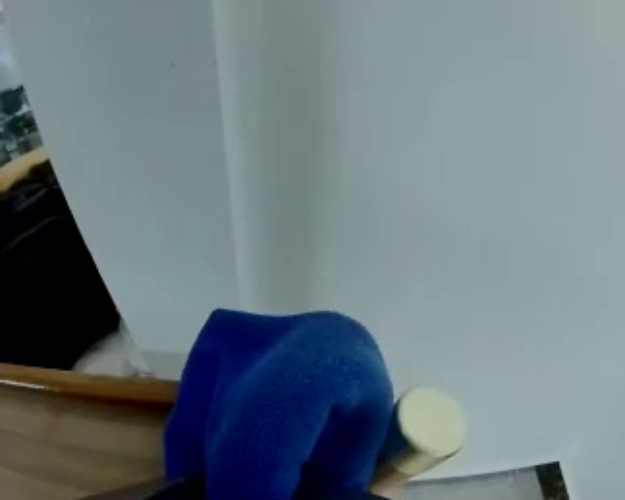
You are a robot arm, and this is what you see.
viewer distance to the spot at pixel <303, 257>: 0.19 m
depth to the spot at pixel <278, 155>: 0.15 m
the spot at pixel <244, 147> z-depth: 0.15 m
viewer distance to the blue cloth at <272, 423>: 0.07 m
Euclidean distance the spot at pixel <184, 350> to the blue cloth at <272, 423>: 0.16 m
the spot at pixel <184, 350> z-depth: 0.20 m
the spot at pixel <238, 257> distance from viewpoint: 0.18 m
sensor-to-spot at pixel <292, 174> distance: 0.16 m
